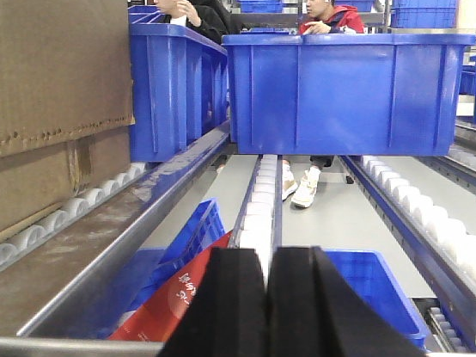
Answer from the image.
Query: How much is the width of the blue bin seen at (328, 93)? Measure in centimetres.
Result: 17
